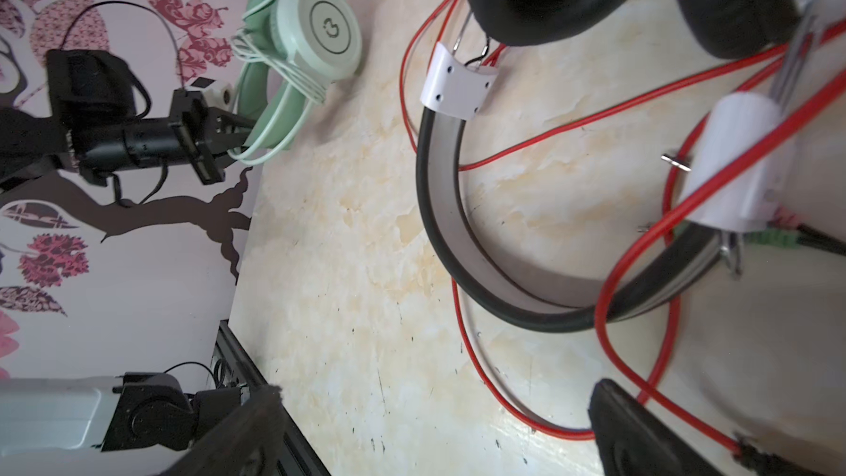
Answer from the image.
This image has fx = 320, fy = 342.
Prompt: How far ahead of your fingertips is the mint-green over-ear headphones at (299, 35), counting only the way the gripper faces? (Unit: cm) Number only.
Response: 32.6

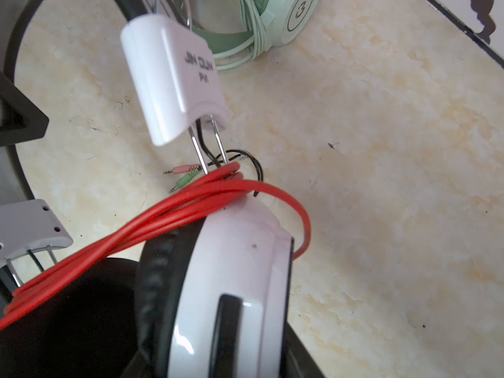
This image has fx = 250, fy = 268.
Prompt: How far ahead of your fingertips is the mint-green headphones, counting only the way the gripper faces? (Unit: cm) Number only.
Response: 30.1

